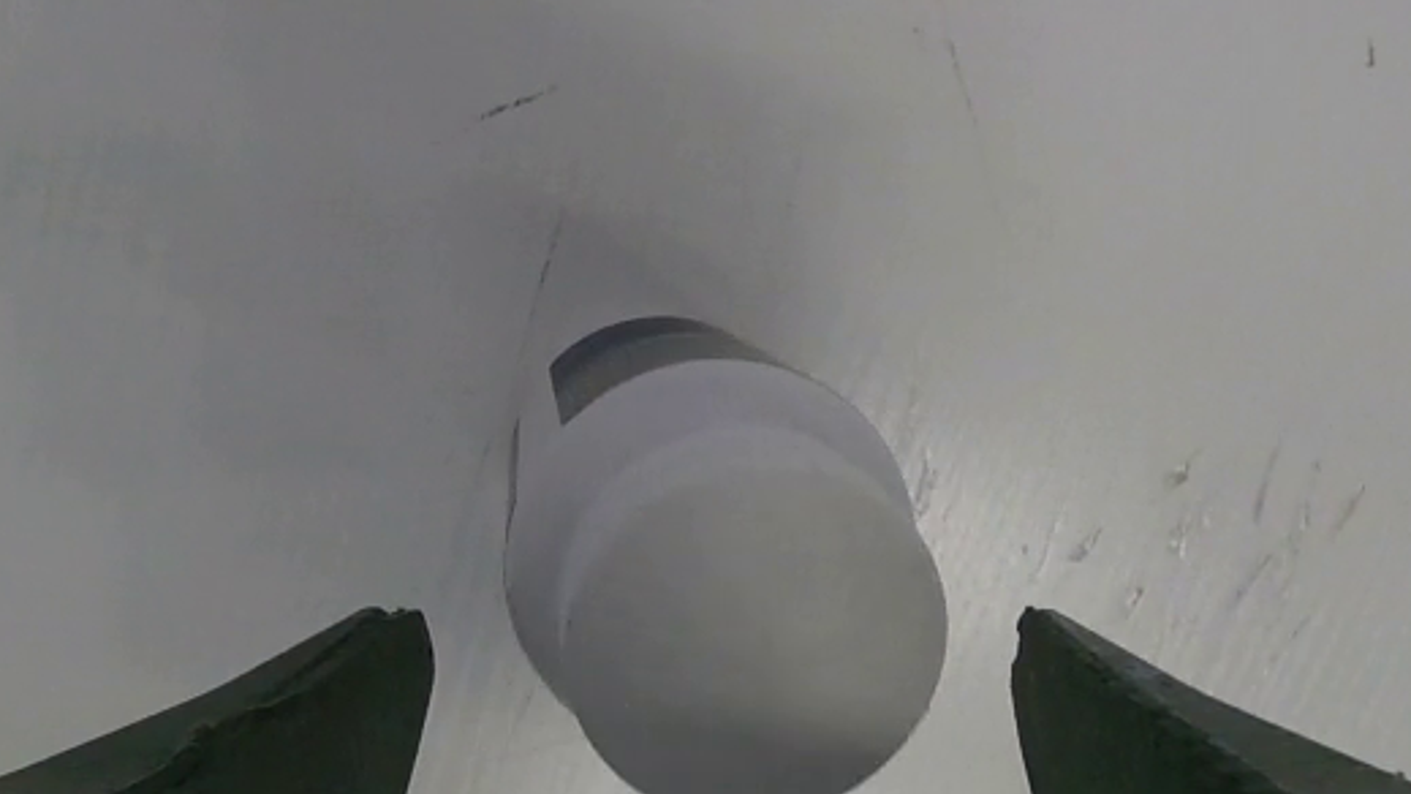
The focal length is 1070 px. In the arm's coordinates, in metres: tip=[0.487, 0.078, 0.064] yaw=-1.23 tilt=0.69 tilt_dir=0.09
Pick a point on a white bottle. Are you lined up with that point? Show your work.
White bottle: pixel (727, 599)
Spot straight below the gripper: (714, 629)
Error right in the picture ≈ -0.007 m
Error up in the picture ≈ 0.018 m
Picture right, in the arm's axes = (cos(yaw), sin(yaw)) = (cos(-1.23), sin(-1.23)) = (0.334, -0.942)
Picture up, in the arm's axes = (-sin(yaw), cos(yaw)) = (0.942, 0.334)
Move = error right × picture right + error up × picture up = -0.007 × (0.334, -0.942) + 0.018 × (0.942, 0.334) = (0.015, 0.013) m
Target = tip + move = (0.487, 0.078) + (0.015, 0.013) = (0.502, 0.091) m
Distance to move = √(0.015² + 0.013²) = 0.01985 m
Lined up (within 0.02 m)? 0.01985 < 0.02, so yes
